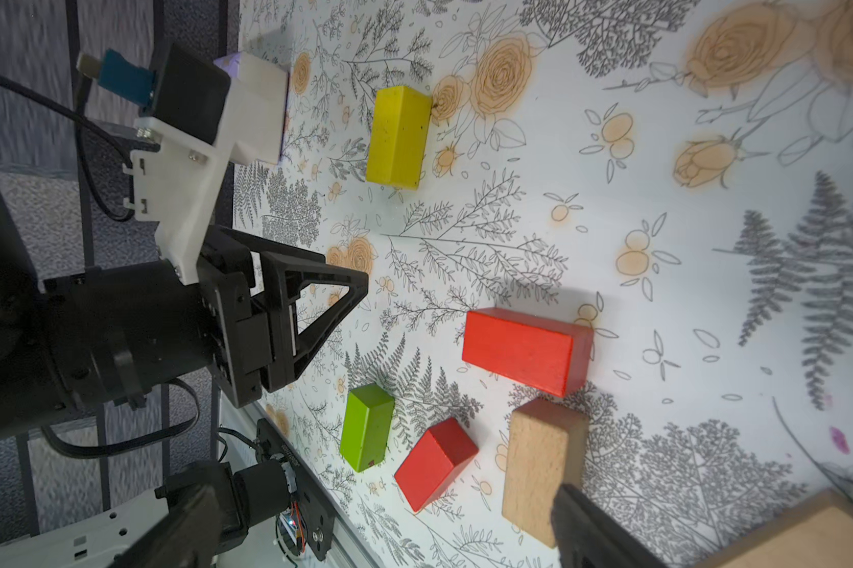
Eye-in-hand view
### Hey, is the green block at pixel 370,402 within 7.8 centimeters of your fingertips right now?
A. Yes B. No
B

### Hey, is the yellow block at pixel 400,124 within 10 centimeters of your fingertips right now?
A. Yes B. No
B

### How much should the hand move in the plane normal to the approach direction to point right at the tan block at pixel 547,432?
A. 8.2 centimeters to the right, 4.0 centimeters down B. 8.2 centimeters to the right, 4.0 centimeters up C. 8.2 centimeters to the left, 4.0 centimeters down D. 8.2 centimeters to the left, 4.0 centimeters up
A

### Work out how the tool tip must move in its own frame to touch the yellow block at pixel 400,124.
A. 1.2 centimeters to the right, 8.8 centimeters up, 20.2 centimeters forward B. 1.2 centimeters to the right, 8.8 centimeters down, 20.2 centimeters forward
A

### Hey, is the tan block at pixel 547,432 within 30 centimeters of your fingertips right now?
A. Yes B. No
A

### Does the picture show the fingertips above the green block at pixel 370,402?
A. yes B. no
B

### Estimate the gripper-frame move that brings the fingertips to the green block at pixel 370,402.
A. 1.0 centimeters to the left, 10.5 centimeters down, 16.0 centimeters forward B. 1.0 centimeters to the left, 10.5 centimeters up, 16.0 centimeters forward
A

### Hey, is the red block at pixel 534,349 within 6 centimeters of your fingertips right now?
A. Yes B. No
B

